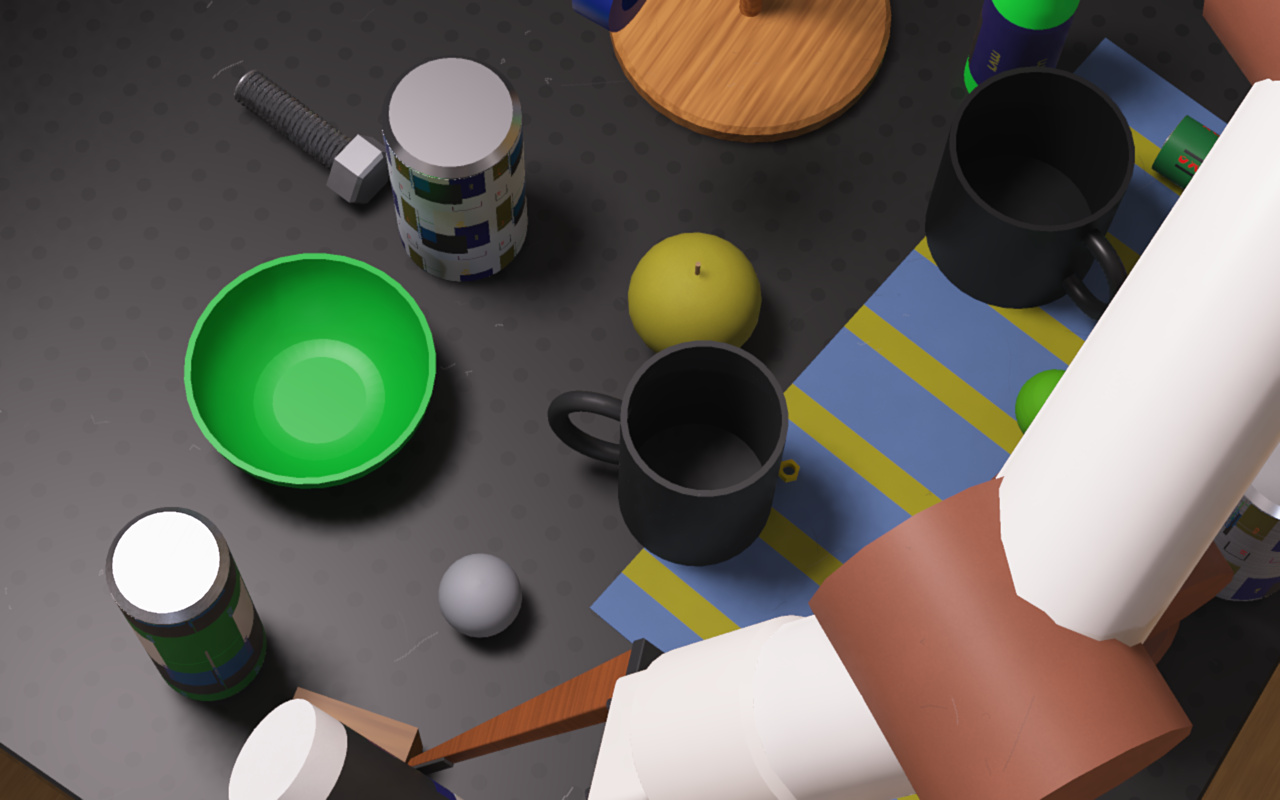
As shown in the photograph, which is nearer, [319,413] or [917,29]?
[319,413]

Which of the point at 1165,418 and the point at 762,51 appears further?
the point at 762,51

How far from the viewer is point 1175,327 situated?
0.653m

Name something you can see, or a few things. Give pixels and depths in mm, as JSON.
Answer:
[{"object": "can", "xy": [456, 166], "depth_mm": 1097}, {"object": "ball", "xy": [480, 595], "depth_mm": 1105}]

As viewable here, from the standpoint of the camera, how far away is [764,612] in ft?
3.755

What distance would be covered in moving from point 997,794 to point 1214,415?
121 millimetres

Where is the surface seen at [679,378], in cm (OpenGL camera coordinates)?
(1.9, 1.0, -111.9)

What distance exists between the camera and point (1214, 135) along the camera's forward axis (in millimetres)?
1214

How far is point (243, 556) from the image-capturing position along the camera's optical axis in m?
1.151

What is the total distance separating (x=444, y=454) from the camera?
117.3cm

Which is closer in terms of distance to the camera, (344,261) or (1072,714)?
(1072,714)

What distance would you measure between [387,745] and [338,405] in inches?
7.35

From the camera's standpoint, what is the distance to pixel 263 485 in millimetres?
1165

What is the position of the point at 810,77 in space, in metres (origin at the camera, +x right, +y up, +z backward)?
(0.090, 0.170, -1.242)

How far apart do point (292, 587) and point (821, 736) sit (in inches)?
19.46

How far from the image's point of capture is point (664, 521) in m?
1.103

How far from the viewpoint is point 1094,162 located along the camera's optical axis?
3.931 ft

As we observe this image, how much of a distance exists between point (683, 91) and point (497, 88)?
154 mm
